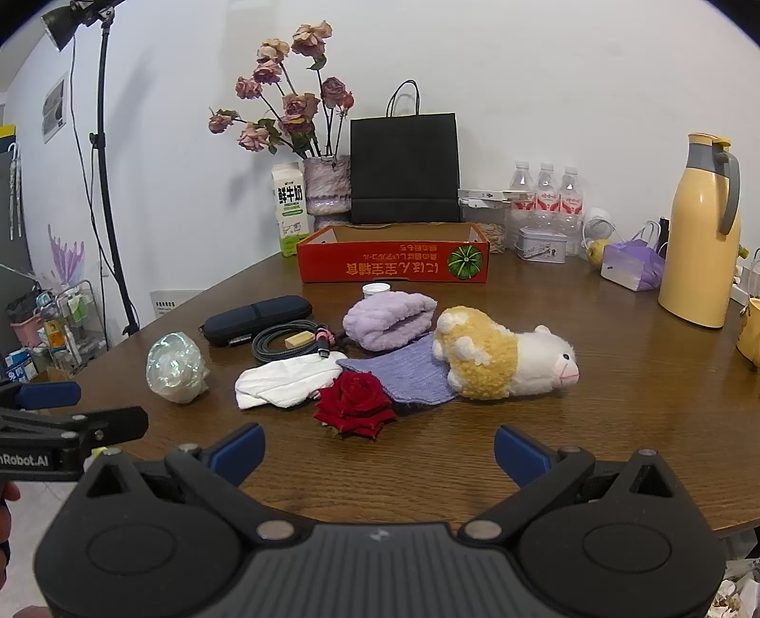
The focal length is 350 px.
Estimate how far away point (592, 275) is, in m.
0.61
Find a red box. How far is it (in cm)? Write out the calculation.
Position in the image: (413, 252)
Edge pixels: (297, 252), (488, 252)
Size in the image = 488 − 297 = 191 px
Real size ≈ 32.2 cm
Distance from the camera = focal length × real size ÷ size in the image = 350 × 32.2 ÷ 191 = 59.0 cm
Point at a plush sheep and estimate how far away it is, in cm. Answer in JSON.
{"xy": [494, 363], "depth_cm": 25.8}
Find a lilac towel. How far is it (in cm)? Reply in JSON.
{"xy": [386, 320], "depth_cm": 35.3}
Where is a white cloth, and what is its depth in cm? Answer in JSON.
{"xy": [286, 382], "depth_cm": 30.8}
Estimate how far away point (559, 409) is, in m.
0.27
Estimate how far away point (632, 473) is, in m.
0.07
